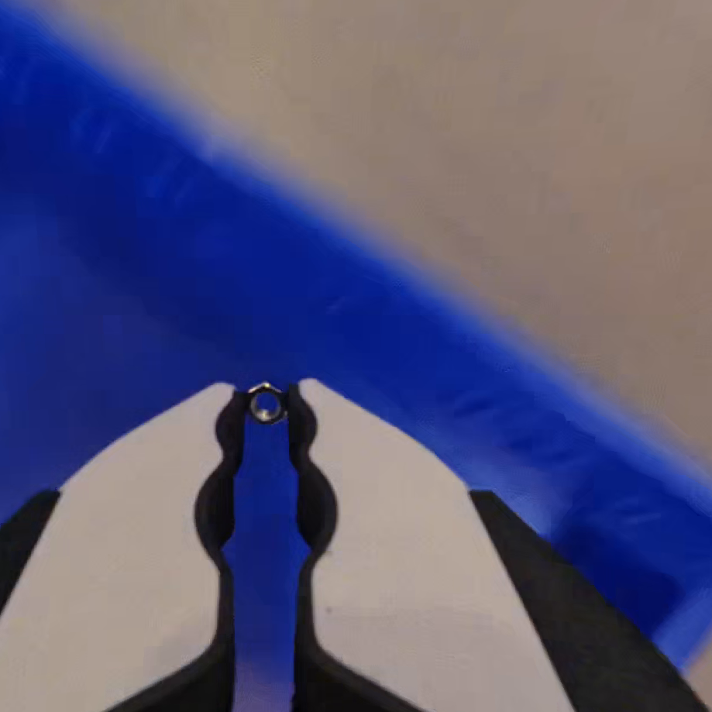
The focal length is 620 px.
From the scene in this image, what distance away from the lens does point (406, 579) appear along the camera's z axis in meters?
0.078

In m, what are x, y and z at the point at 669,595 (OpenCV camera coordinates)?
(0.091, 0.074, 0.194)

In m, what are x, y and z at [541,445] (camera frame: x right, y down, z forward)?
(0.047, 0.026, 0.173)

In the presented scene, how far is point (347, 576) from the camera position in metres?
0.078

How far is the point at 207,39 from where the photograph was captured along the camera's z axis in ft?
0.769

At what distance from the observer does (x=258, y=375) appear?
0.743 feet

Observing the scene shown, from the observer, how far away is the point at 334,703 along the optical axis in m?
0.065

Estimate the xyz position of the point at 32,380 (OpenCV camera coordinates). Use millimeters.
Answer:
(-121, 10, 215)

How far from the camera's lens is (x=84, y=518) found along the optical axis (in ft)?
0.269

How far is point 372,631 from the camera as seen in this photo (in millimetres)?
70

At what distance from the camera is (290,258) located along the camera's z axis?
0.158 metres

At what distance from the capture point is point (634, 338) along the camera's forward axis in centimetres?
24.7
